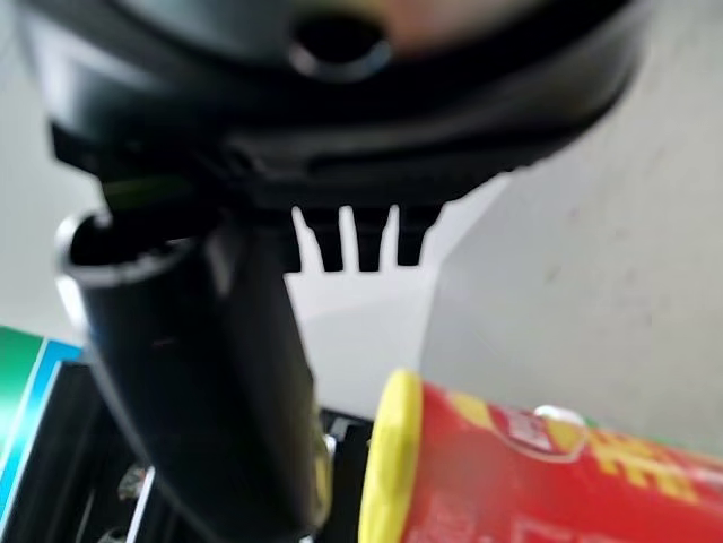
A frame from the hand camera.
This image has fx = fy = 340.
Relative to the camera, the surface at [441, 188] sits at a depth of 7 cm.
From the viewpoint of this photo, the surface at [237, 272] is 6 cm away.
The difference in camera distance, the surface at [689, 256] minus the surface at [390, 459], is 16 cm.
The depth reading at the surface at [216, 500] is 7 cm.
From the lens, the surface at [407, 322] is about 110 cm away.
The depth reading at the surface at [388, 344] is 108 cm.
